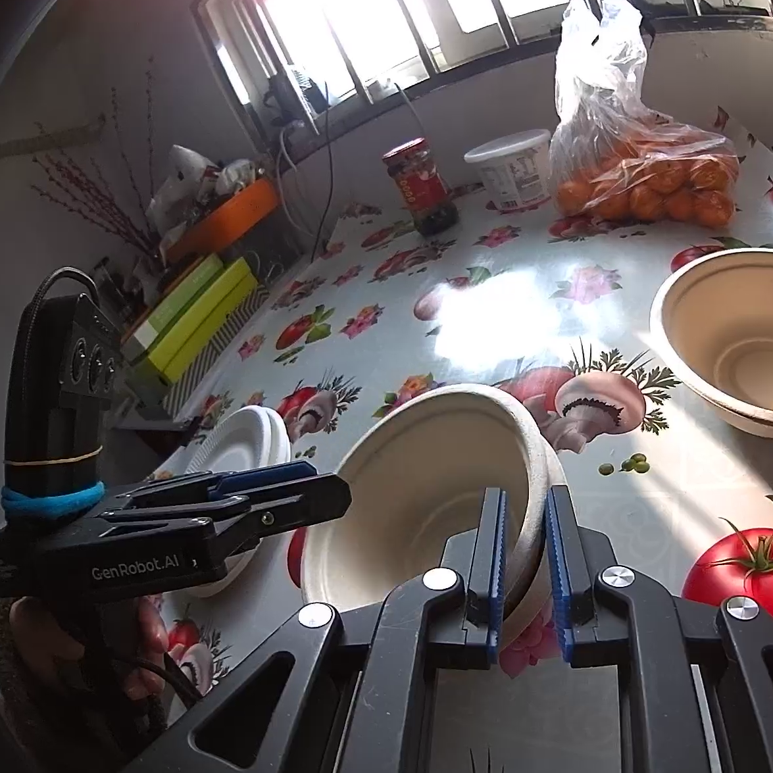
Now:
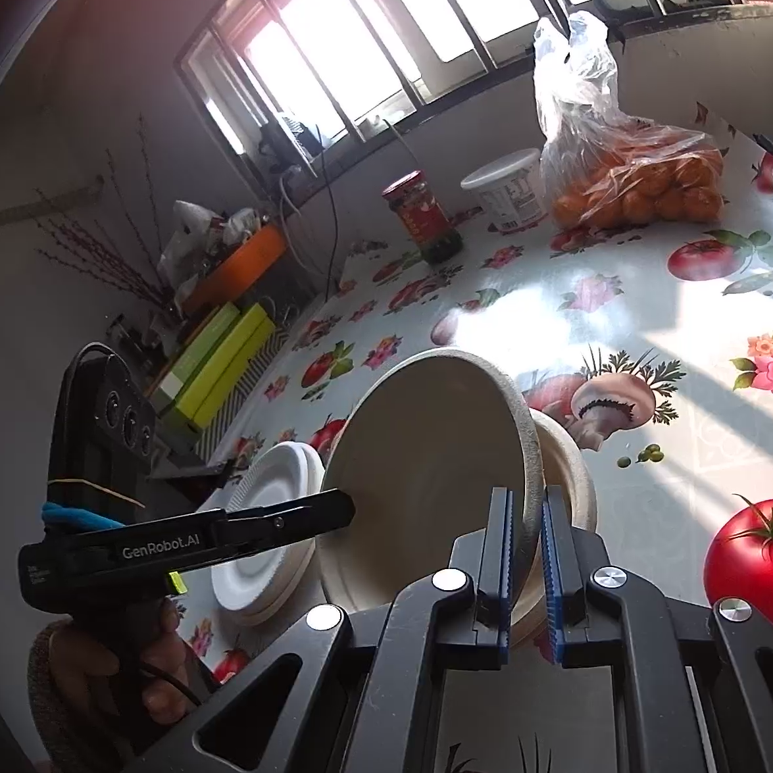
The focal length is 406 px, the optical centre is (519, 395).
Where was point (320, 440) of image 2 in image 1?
[287, 407]
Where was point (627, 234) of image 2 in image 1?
[631, 228]
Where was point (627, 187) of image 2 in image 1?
[637, 180]
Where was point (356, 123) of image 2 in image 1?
[366, 84]
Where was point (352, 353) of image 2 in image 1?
[331, 319]
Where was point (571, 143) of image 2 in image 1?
[585, 128]
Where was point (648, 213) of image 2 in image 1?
[655, 210]
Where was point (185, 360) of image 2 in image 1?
[163, 309]
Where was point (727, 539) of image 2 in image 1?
[709, 565]
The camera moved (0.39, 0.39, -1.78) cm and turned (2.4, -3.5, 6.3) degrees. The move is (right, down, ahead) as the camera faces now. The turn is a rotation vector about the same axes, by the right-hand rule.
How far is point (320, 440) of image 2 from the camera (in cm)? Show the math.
In image 1: (287, 407)
Lens distortion: too large to triangulate
Depth ≈ 38.8 cm
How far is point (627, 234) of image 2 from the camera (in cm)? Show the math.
In image 1: (631, 228)
Lens distortion: too large to triangulate
Depth ≈ 39.0 cm
